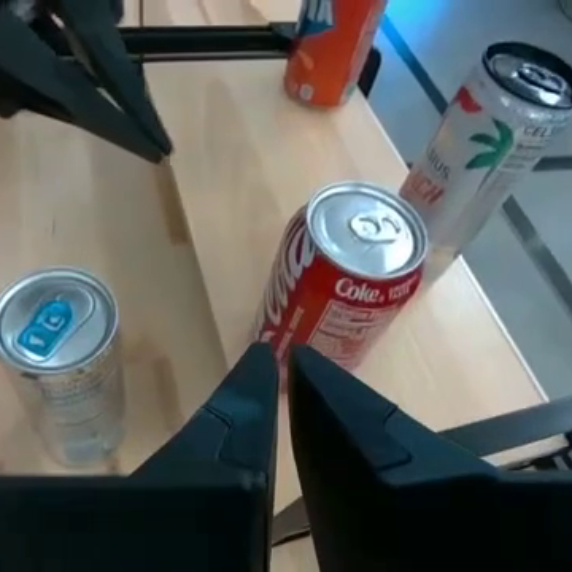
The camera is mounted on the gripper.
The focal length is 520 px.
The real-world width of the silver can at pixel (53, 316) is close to 4.8 cm.
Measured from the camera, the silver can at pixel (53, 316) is 21.7 cm away.
